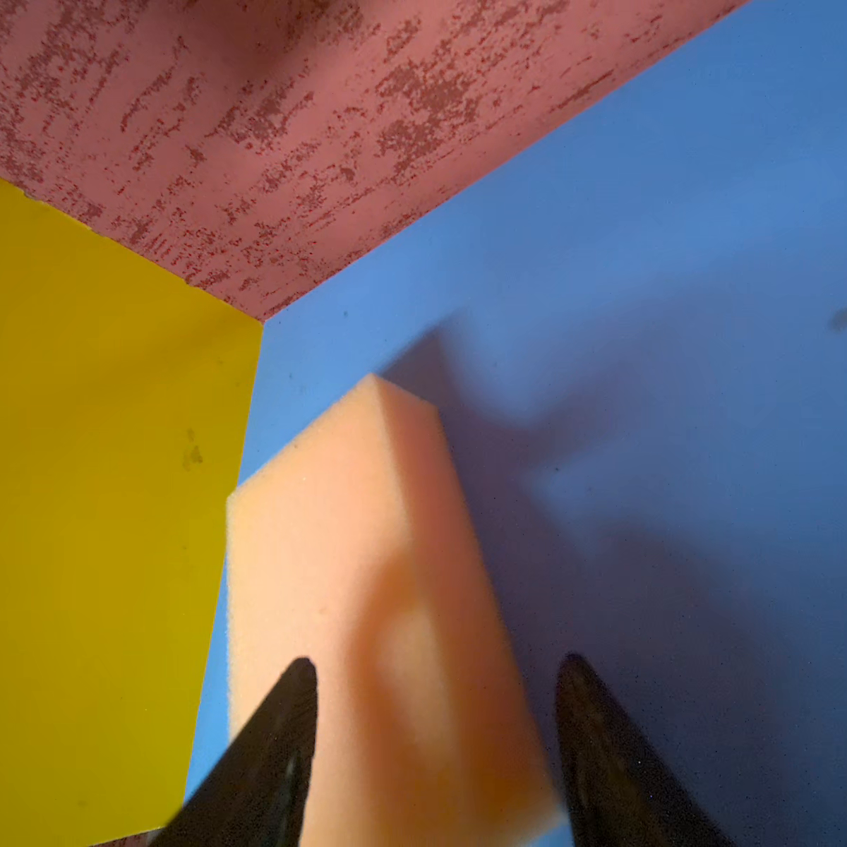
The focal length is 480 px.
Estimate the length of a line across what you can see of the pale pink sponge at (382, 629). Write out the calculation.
Physical span ~ 7.5 cm
Edges: (228, 677), (493, 595)
Span in the image = sqrt((493 - 228)**2 + (677 - 595)**2) = 277 px
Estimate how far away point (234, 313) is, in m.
0.240
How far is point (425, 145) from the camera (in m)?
0.302
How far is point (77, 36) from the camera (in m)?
0.249
